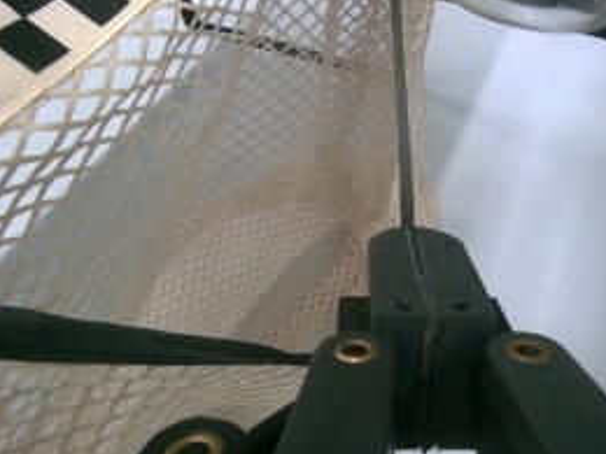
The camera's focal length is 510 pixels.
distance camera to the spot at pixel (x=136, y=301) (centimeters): 30
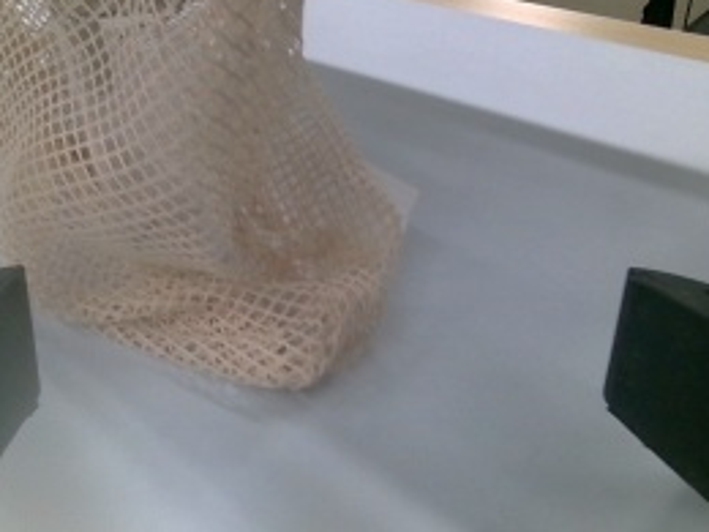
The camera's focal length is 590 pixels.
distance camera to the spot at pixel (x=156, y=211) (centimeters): 18
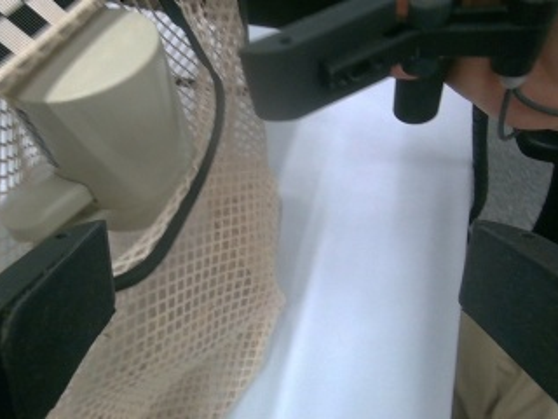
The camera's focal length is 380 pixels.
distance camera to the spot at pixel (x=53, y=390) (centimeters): 6
